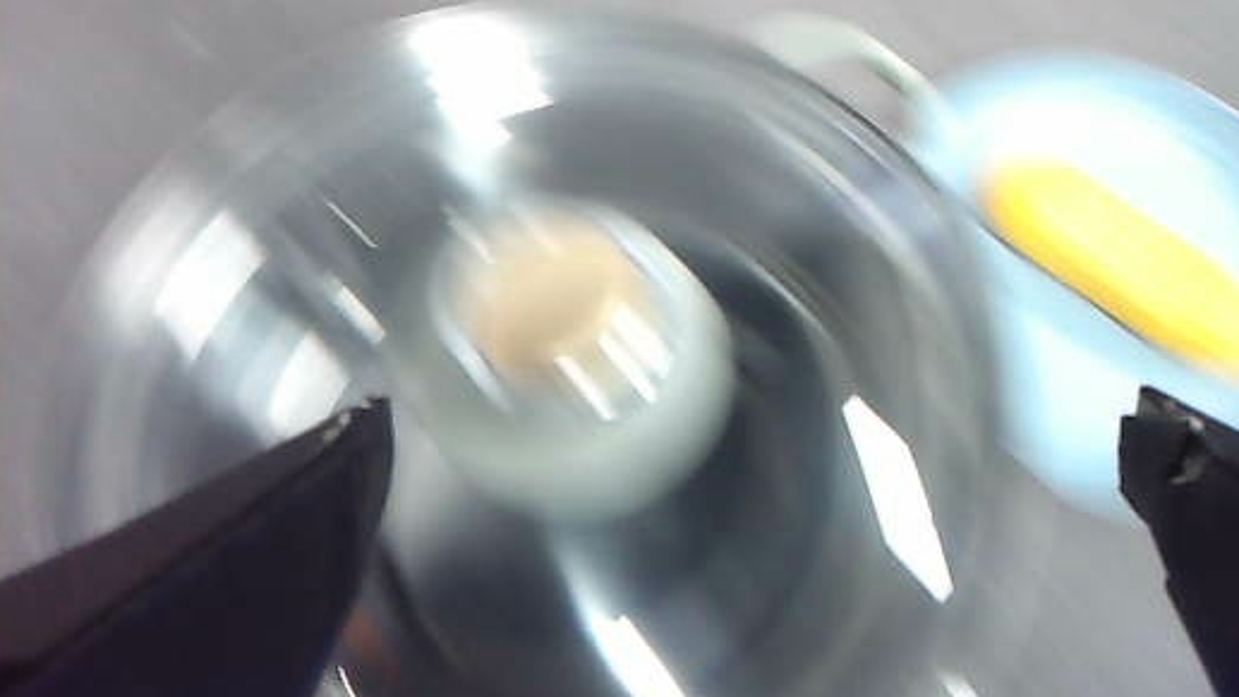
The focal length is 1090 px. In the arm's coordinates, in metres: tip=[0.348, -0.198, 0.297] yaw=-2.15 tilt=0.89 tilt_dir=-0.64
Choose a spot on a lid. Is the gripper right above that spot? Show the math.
Lid: at (662, 307)
Spot straight below the gripper: (711, 677)
Error right in the picture: about -0.016 m
Error up in the picture: about 0.060 m
Picture right, in the arm's axes = (cos(yaw), sin(yaw)) = (cos(-2.15), sin(-2.15)) = (-0.547, -0.837)
Picture up, in the arm's axes = (-sin(yaw), cos(yaw)) = (0.837, -0.547)
Move = error right * picture right + error up * picture up = -0.016 * (-0.547, -0.837) + 0.060 * (0.837, -0.547) = (0.059, -0.019) m
New position = tip + move = (0.348, -0.198) + (0.059, -0.019) = (0.407, -0.217) m
Length of the move = sqrt(0.059^2 + (-0.019)^2) = 0.062 m
Lined up (within 0.02 m)? 0.062 >= 0.02, so no
